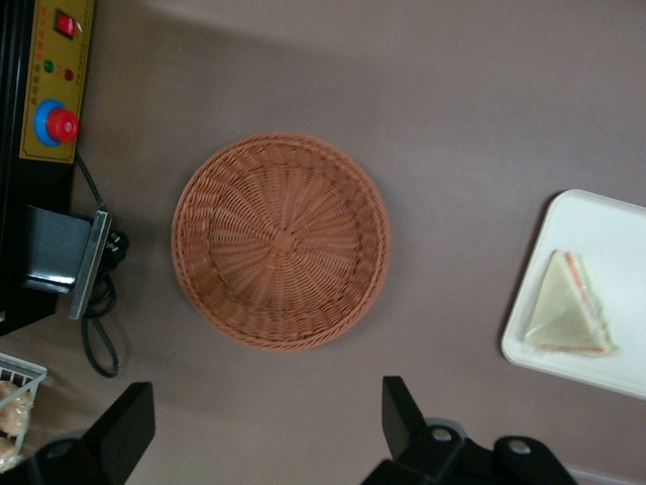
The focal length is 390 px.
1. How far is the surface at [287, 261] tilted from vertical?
roughly 89 degrees
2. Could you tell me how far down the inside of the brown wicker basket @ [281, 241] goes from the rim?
roughly 4 centimetres
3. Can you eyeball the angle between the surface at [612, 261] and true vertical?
roughly 90 degrees
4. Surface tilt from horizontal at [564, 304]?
roughly 1 degree
